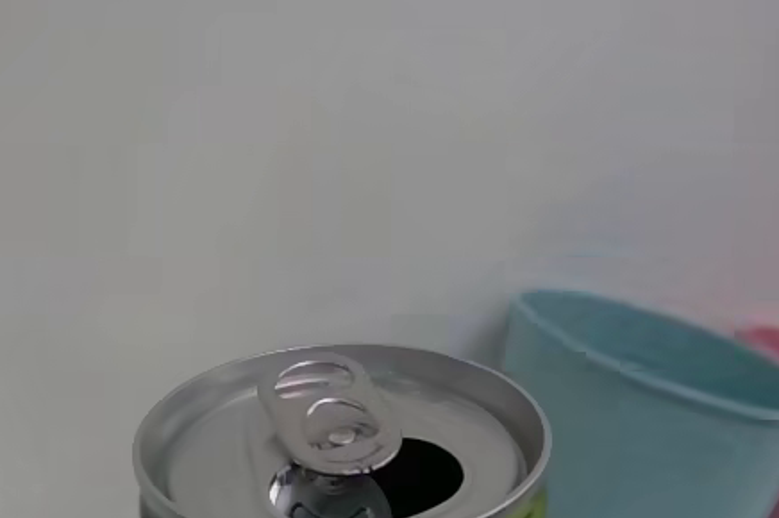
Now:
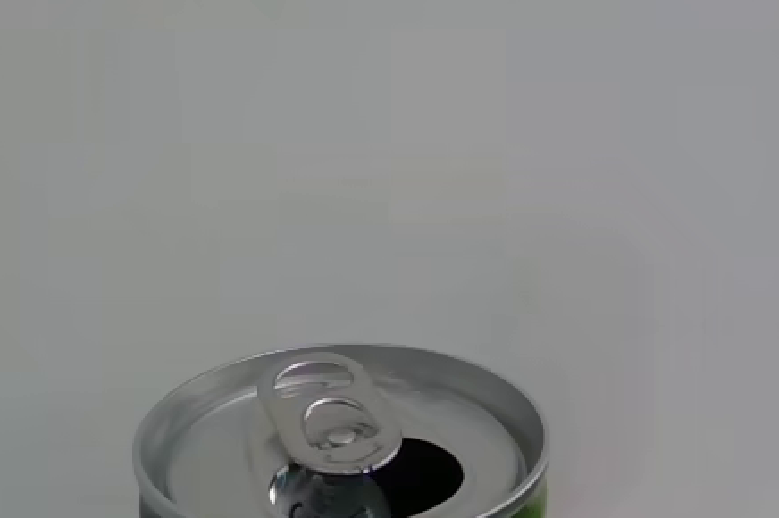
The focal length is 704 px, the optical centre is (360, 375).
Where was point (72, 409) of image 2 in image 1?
[417, 94]
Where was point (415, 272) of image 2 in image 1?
[709, 13]
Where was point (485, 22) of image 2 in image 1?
out of view
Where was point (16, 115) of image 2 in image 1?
out of view
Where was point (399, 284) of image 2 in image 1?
[693, 23]
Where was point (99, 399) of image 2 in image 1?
[437, 89]
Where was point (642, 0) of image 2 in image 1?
out of view
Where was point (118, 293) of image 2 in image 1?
out of view
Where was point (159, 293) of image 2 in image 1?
[496, 0]
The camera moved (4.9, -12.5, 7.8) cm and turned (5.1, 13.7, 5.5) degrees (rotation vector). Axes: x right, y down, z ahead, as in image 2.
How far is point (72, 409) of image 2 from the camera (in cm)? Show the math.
Match in image 1: (417, 94)
Lens distortion: small
Corrected for the turn = (417, 94) rotated by (-5.1, -13.7, -5.5) degrees = (225, 165)
Shift in y = 165 - 409 = -244 px
Pixels from centre = 165 - 375 = -210 px
Depth = (focal length * move down - pixels from centre * move ahead) / shift = (704 * (-12.5) - (-210) * 7.8) / (-244) = (-8800 - (-1638)) / (-244) = -7162 / (-244) = 29.4 cm
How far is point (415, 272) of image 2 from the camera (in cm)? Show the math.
Match in image 1: (709, 13)
Lens distortion: small
Corrected for the turn = (709, 13) rotated by (-5.1, -13.7, -5.5) degrees = (481, 92)
Shift in y = 92 - 272 = -180 px
Pixels from centre = 92 - 375 = -283 px
Depth = (focal length * move down - pixels from centre * move ahead) / shift = (704 * (-12.5) - (-283) * 7.8) / (-180) = (-8800 - (-2207.4)) / (-180) = -6592.6 / (-180) = 36.6 cm
